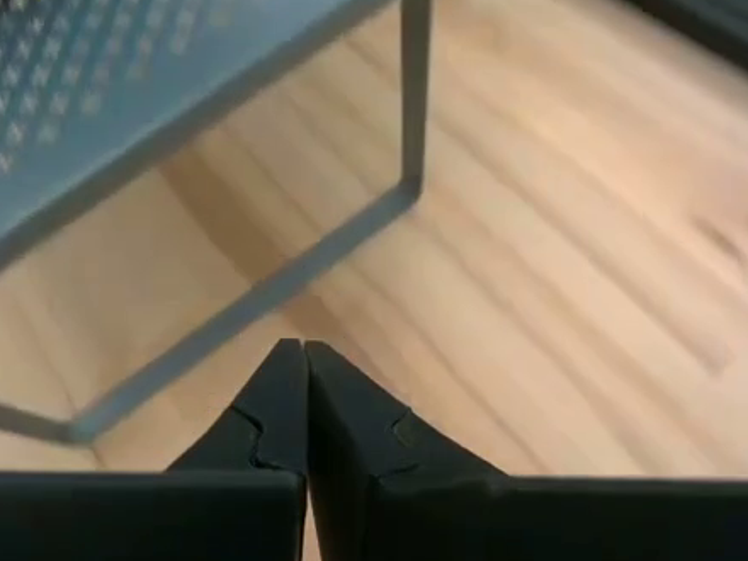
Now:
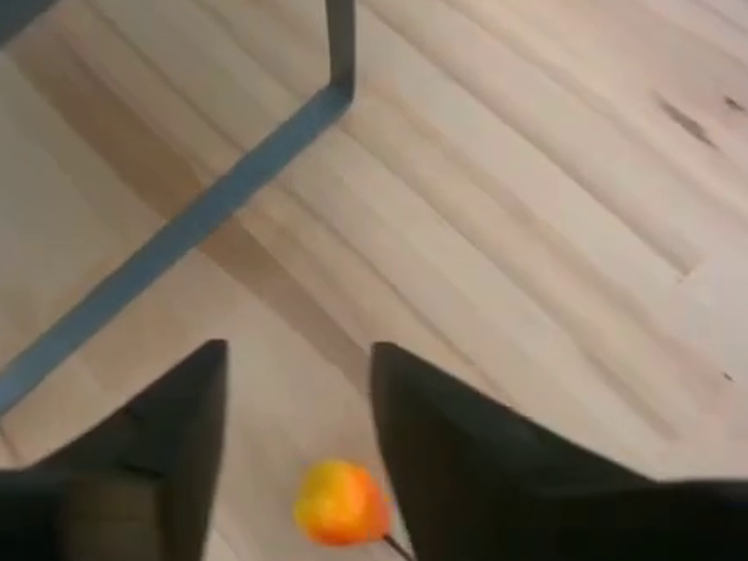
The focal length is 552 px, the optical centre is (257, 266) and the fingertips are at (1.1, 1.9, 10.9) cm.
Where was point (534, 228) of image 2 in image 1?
[576, 320]
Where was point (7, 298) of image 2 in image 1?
[112, 337]
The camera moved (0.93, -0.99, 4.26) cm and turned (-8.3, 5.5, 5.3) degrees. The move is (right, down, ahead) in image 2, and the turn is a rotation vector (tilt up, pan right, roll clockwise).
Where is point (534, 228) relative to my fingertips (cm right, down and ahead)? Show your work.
Match in image 1: (576, 320)
Lens distortion: small
Corrected for the turn = (576, 320) rotated by (8.3, -5.5, -5.3) degrees = (509, 213)
Parallax in x = 509 - 534 = -25 px
Pixels from centre = 509 - 257 = 252 px
Depth = (focal length · move right - pixels from centre · move ahead) / parallax = (552 · 0.93 - 252 · 4.26) / (-25) = (513.36 - 1073.52) / (-25) = -560.16 / (-25) = 22.4 cm
Right of the camera = (x - centre x) · depth / focal length = (534 - 257) · 22.4 / 552 = 11.2 cm
Down from the camera = (y - centre y) · depth / focal length = (228 - 266) · 22.4 / 552 = -1.5 cm
Offset = (right, down, depth) - fingertips = (11.2, -1.5, 22.4) - (1.1, 1.9, 10.9) = (10.1, -3.4, 11.5) cm
If I closed now, would that point be between the fingertips? no
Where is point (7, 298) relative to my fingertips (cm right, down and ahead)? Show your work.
Match in image 1: (112, 337)
Lens distortion: small
Corrected for the turn = (112, 337) rotated by (8.3, -5.5, -5.3) degrees = (59, 273)
Parallax in x = 59 - 7 = 52 px
Pixels from centre = 59 - 257 = -198 px
Depth = (focal length · move right - pixels from centre · move ahead) / parallax = (552 · 0.93 - (-198) · 4.26) / 52 = (513.36 - (-843.48)) / 52 = 1356.84 / 52 = 26.1 cm
Right of the camera = (x - centre x) · depth / focal length = (7 - 257) · 26.1 / 552 = -11.8 cm
Down from the camera = (y - centre y) · depth / focal length = (298 - 266) · 26.1 / 552 = 1.5 cm
Offset = (right, down, depth) - fingertips = (-11.8, 1.5, 26.1) - (1.1, 1.9, 10.9) = (-12.9, -0.4, 15.2) cm
If I closed now, would that point be between the fingertips? no
